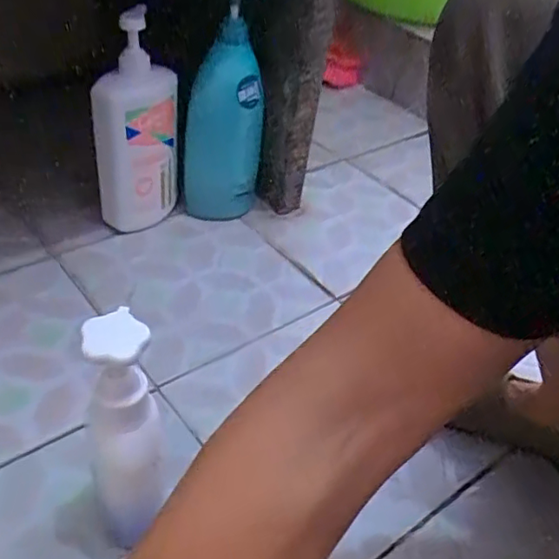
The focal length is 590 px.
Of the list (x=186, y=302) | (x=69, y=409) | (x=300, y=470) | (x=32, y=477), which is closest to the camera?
(x=300, y=470)

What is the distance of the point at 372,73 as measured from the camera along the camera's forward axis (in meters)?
0.964

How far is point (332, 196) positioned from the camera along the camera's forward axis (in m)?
0.821

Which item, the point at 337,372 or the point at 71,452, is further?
the point at 71,452

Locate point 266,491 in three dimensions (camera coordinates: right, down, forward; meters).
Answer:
(-0.005, 0.082, 0.223)

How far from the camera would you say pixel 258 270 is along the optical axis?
0.708 meters

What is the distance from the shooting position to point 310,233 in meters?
0.771

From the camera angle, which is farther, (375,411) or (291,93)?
(291,93)

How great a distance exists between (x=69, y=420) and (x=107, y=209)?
26.3 cm

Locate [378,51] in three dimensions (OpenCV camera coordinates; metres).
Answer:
(0.154, -0.357, 0.953)

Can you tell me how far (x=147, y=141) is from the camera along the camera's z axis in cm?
65.1

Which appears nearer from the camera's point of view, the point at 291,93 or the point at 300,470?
the point at 300,470

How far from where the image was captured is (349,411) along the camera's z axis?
0.232 m

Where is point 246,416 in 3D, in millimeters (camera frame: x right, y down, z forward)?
(-14, 57, 242)

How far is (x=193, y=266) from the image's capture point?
27.51 inches

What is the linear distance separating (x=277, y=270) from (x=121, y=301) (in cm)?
18.8

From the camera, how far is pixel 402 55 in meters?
0.977

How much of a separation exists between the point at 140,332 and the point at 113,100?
1.077 ft

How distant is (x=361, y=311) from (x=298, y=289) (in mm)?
446

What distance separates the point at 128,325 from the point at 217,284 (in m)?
0.335

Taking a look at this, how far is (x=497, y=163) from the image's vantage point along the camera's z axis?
379 millimetres

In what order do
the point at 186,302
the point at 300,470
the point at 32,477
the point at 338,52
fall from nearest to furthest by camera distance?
the point at 300,470 < the point at 32,477 < the point at 186,302 < the point at 338,52

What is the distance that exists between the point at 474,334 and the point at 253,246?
53.2 centimetres
